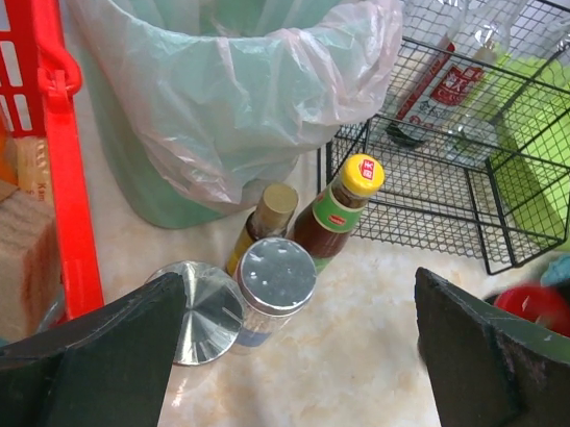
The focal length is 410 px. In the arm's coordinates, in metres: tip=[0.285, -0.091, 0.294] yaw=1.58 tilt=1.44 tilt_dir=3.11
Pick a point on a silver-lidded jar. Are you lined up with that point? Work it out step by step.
Silver-lidded jar: at (276, 275)
Going straight down, the gripper lands at: (214, 402)
Error right in the picture ≈ 0.021 m
Error up in the picture ≈ 0.064 m
Picture right, in the arm's axes = (cos(yaw), sin(yaw)) = (cos(1.58), sin(1.58)) = (-0.009, 1.000)
Picture up, in the arm's axes = (-sin(yaw), cos(yaw)) = (-1.000, -0.009)
Move = error right × picture right + error up × picture up = 0.021 × (-0.009, 1.000) + 0.064 × (-1.000, -0.009) = (-0.064, 0.020) m
Goal = tip + move = (0.285, -0.091) + (-0.064, 0.020) = (0.221, -0.071) m
Distance to move = √((-0.064)² + 0.020²) = 0.067 m
Lined up (within 0.02 m)? 0.067 ≥ 0.02, so no
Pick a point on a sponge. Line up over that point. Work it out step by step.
Sponge: at (10, 244)
Going straight down, the gripper lands at: (214, 402)
Error right in the picture ≈ -0.144 m
Error up in the picture ≈ 0.054 m
Picture right, in the arm's axes = (cos(yaw), sin(yaw)) = (cos(1.58), sin(1.58)) = (-0.009, 1.000)
Picture up, in the arm's axes = (-sin(yaw), cos(yaw)) = (-1.000, -0.009)
Move = error right × picture right + error up × picture up = -0.144 × (-0.009, 1.000) + 0.054 × (-1.000, -0.009) = (-0.053, -0.144) m
Goal = tip + move = (0.285, -0.091) + (-0.053, -0.144) = (0.232, -0.235) m
Distance to move = √((-0.053)² + (-0.144)²) = 0.153 m
Lined up to begin with (within 0.02 m)? 0.153 ≥ 0.02, so no
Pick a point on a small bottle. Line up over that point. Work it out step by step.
Small bottle: at (323, 228)
Going straight down, the gripper lands at: (214, 402)
Error right in the picture ≈ 0.065 m
Error up in the picture ≈ 0.123 m
Picture right, in the arm's axes = (cos(yaw), sin(yaw)) = (cos(1.58), sin(1.58)) = (-0.009, 1.000)
Picture up, in the arm's axes = (-sin(yaw), cos(yaw)) = (-1.000, -0.009)
Move = error right × picture right + error up × picture up = 0.065 × (-0.009, 1.000) + 0.123 × (-1.000, -0.009) = (-0.124, 0.064) m
Goal = tip + move = (0.285, -0.091) + (-0.124, 0.064) = (0.161, -0.027) m
Distance to move = √((-0.124)² + 0.064²) = 0.140 m
Lined up to begin with (within 0.02 m)? 0.140 ≥ 0.02, so no
